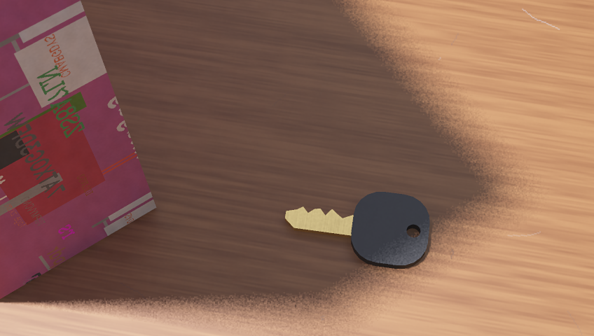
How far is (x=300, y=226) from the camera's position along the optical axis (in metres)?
0.285

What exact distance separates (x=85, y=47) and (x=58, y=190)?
0.175 ft

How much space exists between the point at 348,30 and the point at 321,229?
6.9 cm

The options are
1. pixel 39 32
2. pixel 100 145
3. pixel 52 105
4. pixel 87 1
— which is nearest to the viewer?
pixel 39 32

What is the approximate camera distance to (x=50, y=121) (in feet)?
0.731

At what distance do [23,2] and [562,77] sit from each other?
0.180 m

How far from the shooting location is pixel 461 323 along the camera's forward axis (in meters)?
0.275

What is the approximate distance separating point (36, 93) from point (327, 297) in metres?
0.106

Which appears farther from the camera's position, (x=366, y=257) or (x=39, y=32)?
(x=366, y=257)

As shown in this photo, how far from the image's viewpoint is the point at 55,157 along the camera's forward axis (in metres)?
0.236

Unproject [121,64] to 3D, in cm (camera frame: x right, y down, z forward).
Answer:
(-5.5, -3.2, 31.2)

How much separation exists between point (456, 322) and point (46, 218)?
0.114 meters

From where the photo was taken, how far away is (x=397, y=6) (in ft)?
1.047

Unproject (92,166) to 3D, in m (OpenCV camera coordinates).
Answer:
(-0.051, 0.000, 0.250)

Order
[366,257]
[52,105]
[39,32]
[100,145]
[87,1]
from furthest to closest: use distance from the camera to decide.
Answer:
[87,1] → [366,257] → [100,145] → [52,105] → [39,32]

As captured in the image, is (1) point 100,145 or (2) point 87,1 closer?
(1) point 100,145

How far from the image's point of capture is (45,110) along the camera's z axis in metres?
0.218

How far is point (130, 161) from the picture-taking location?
0.259 metres

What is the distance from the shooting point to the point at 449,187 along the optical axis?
0.958ft

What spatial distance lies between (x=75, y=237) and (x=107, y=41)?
0.071 m

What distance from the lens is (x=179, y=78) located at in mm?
309

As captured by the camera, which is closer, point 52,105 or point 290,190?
point 52,105

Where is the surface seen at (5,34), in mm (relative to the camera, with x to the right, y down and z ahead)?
(-56, -25, 191)
